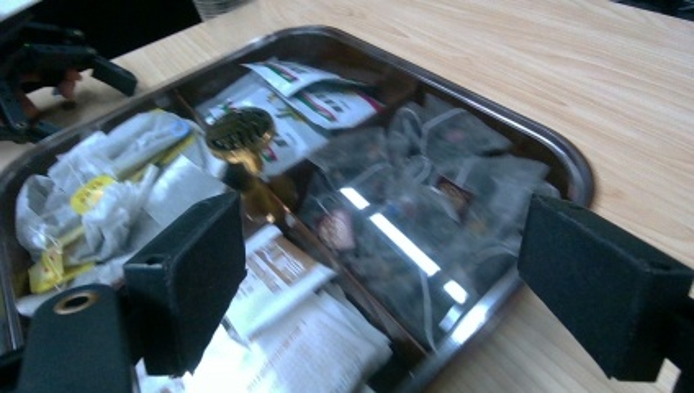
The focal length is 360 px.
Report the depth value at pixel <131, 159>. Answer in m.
0.218 m
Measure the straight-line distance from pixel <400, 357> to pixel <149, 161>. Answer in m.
0.188 m
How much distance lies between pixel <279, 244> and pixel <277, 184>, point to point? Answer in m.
0.034 m
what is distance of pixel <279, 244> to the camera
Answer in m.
0.197 m
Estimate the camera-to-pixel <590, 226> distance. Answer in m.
0.073 m
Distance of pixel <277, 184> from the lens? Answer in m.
0.197 m
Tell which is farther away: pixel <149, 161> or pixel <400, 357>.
pixel <149, 161>
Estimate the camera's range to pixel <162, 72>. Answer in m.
0.393 m
